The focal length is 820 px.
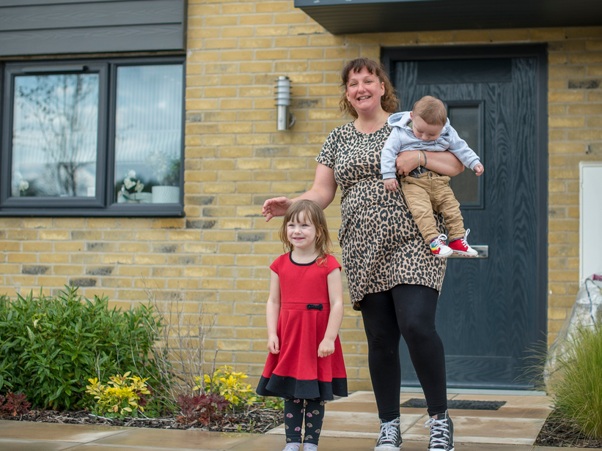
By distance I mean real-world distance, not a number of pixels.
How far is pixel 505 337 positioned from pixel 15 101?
14.2ft

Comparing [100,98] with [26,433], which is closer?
[26,433]

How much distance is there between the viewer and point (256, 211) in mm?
6151

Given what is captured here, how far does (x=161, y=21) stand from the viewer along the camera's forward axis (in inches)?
249

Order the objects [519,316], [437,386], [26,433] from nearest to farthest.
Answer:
1. [437,386]
2. [26,433]
3. [519,316]

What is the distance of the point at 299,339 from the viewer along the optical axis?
3.62 metres

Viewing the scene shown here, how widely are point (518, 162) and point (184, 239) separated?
2545mm

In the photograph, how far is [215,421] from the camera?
455 centimetres

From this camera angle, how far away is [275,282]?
146 inches

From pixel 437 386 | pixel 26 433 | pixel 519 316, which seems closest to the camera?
pixel 437 386

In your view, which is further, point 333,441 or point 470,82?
point 470,82

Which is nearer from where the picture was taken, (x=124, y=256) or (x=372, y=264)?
(x=372, y=264)

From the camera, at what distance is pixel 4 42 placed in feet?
21.8

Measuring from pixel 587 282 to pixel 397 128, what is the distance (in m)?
2.46

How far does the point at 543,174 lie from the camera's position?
5.76 meters

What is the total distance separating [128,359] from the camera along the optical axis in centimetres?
513

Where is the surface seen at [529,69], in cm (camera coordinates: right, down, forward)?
(165, -113, 583)

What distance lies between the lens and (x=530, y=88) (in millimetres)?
5826

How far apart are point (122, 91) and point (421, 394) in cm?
330

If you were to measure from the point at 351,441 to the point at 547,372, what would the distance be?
54.1 inches

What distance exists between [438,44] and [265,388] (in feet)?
10.7

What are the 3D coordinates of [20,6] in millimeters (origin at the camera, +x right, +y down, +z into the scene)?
(-2270, -1776, 6646)

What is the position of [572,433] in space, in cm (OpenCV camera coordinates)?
(136, 104, 410)
